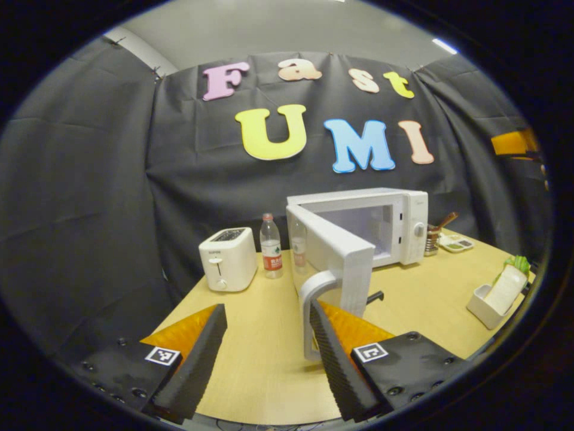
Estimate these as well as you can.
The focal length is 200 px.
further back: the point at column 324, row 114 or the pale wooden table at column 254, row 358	The point at column 324, row 114.
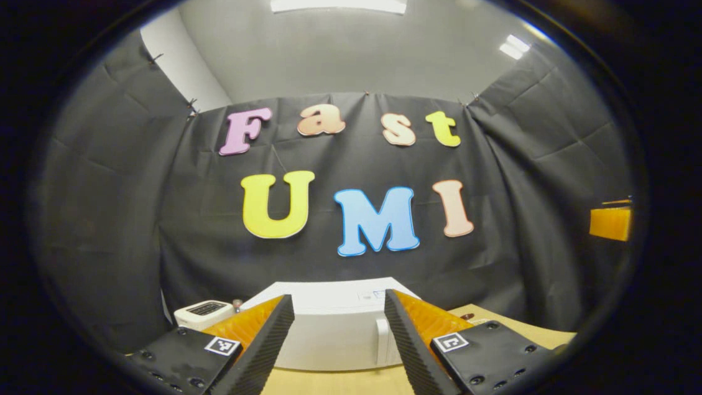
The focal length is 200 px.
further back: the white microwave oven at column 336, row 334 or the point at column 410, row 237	The point at column 410, row 237.
